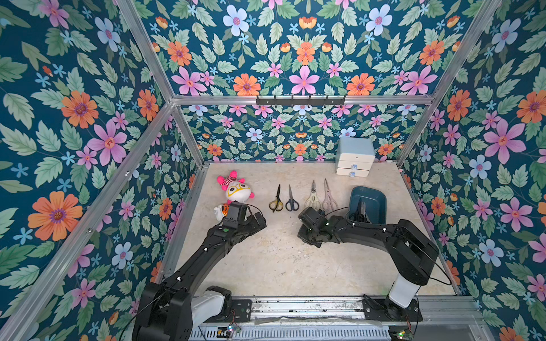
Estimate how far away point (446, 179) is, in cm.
91.3
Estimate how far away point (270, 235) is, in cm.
94.3
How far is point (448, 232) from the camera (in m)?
0.90
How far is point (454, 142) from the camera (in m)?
0.86
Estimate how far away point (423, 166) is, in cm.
105.9
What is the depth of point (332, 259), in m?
0.88
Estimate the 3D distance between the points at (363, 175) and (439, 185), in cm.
34.2
